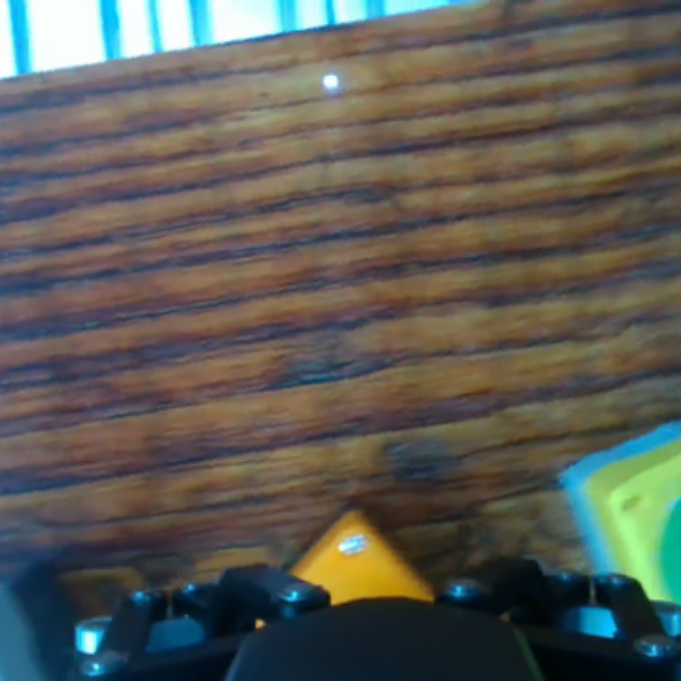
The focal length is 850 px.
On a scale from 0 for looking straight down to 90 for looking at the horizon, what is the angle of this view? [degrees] Around 1 deg.
